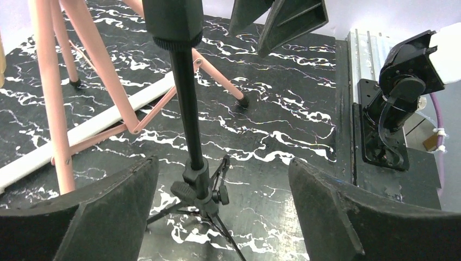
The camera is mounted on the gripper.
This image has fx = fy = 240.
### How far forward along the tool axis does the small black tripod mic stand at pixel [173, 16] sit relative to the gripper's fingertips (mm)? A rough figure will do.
8

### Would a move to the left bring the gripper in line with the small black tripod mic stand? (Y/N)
Y

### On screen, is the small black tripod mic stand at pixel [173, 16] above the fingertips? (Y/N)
Y

